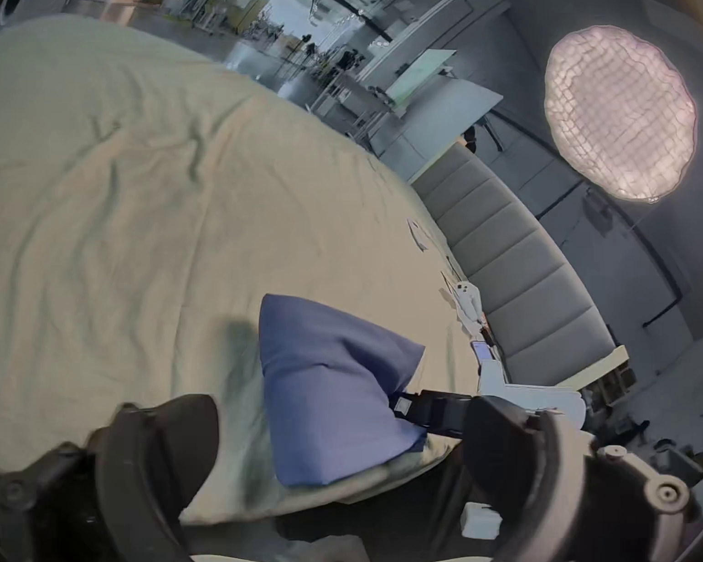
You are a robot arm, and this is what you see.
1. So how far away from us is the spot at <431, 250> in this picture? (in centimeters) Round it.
82
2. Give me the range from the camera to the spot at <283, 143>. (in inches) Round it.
21
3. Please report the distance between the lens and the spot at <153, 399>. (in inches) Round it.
5
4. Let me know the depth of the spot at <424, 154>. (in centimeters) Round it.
279
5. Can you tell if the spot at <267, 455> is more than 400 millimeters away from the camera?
Nope.
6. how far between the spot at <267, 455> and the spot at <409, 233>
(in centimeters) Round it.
70
